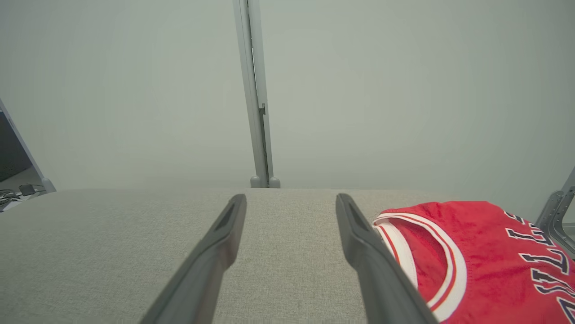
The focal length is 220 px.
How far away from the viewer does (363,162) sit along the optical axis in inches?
29.48

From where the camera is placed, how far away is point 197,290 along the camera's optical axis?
0.203ft

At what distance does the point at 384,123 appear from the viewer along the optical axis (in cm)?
68.2

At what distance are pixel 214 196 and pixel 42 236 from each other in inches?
11.85

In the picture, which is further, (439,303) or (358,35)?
(358,35)

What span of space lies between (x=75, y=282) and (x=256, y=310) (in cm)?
24.9

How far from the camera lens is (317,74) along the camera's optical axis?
0.649 meters

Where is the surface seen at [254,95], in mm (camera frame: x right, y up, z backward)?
(-104, 269, -713)

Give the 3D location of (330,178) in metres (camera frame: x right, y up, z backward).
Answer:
(0.160, 0.003, -0.793)

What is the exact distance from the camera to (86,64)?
2.364ft

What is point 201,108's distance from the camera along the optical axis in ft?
2.451

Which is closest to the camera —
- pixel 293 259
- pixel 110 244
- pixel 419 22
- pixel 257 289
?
pixel 257 289

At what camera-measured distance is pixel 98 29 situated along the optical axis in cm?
66.8

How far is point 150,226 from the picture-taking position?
0.380 metres

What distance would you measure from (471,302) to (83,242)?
52.1 centimetres

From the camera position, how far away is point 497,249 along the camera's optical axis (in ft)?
0.716

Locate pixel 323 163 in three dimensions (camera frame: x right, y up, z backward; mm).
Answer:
(130, 56, -770)

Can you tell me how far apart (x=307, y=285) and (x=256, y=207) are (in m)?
0.194

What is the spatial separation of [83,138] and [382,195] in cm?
108.9

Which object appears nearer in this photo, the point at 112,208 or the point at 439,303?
the point at 439,303

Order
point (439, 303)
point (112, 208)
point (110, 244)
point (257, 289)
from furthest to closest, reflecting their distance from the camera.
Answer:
point (112, 208)
point (110, 244)
point (257, 289)
point (439, 303)

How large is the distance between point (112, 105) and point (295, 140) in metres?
0.665

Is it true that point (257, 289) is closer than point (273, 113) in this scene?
Yes
